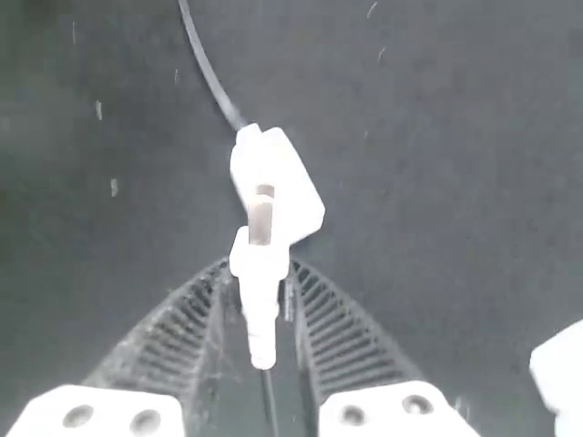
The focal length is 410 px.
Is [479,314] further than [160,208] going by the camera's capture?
Yes

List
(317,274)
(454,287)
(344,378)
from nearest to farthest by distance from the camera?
(344,378) → (317,274) → (454,287)

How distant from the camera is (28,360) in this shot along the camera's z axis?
0.186m

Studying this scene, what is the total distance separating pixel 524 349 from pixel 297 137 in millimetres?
174

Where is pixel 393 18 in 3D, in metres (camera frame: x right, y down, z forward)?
(0.059, -0.108, 0.231)

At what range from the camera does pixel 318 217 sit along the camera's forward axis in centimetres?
20.8

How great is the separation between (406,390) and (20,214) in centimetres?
18.5

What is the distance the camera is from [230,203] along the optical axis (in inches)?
8.17

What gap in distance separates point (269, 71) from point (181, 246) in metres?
0.100

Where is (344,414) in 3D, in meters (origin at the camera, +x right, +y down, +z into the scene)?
(0.010, 0.036, 0.074)

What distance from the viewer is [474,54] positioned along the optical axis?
239mm

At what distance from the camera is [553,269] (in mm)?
242

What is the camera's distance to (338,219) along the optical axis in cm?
21.8

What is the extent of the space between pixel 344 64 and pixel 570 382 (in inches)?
8.81

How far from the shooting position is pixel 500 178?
0.783 ft

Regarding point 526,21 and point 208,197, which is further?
point 526,21

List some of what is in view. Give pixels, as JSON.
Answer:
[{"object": "black cord", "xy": [205, 64]}]

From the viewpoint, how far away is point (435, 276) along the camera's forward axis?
0.226 m
